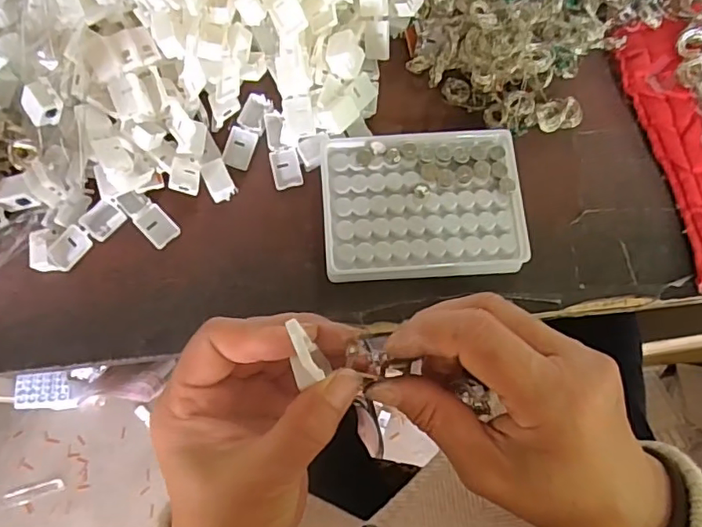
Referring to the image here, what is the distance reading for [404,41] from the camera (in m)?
0.42

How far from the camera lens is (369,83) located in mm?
394

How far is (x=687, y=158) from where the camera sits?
0.40 metres

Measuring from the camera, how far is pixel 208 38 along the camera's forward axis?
36.1 centimetres

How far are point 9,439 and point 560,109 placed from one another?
3.515 feet

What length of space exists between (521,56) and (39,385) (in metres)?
0.89

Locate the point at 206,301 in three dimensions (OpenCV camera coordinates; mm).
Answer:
(-96, 25, 368)

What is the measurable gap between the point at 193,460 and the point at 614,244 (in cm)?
30.9

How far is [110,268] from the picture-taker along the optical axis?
375 millimetres

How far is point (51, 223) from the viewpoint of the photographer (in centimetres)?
36.8

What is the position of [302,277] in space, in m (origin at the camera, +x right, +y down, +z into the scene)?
(-0.033, 0.009, 0.377)

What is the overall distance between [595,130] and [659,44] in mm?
87

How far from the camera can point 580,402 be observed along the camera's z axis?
0.20m

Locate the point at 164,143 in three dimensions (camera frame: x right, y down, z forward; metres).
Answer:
(-0.131, -0.084, 0.388)

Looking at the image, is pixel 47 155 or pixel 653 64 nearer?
pixel 47 155

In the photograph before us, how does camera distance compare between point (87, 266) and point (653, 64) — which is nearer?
point (87, 266)

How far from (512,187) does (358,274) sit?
0.380 ft

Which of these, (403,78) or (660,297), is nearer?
(660,297)

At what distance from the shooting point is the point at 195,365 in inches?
9.10

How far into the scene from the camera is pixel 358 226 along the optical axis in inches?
14.19

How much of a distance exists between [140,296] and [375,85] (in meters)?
0.22
